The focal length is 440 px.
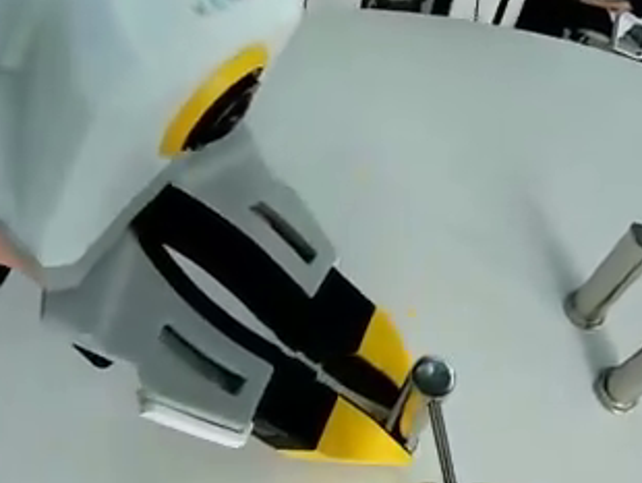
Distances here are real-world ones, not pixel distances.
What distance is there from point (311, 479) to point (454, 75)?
14.06 inches

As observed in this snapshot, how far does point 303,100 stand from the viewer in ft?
1.06

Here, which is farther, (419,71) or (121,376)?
(419,71)

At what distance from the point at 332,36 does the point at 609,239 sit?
324 mm

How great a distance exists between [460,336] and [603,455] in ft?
0.30

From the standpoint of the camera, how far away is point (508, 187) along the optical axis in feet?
0.89

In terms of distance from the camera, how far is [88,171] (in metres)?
0.06

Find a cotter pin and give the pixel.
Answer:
(444, 450)

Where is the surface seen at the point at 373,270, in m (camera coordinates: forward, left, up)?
(0.219, -0.027, -0.015)

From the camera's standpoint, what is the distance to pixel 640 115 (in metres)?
0.40

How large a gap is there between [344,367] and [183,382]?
60mm

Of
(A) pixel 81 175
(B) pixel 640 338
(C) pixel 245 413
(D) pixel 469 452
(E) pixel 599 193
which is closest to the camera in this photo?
(A) pixel 81 175

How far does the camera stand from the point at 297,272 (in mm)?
138

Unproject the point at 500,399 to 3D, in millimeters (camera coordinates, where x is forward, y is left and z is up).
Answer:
(173, -78, -70)

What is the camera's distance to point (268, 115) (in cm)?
30.8

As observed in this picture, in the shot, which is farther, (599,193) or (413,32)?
(413,32)

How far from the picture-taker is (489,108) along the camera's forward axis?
340 mm

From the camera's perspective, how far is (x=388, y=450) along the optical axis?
0.13 meters
